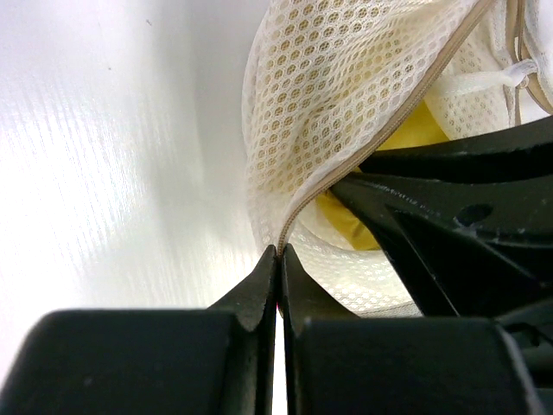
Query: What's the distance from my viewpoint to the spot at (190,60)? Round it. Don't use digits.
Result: sixteen centimetres
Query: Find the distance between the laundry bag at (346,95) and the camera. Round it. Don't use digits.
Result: fifteen centimetres
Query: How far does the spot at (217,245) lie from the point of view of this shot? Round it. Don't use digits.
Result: eighteen centimetres
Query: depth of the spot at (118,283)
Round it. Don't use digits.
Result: seventeen centimetres
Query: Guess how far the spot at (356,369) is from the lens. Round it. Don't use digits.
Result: three centimetres
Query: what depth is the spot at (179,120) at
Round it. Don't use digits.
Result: sixteen centimetres
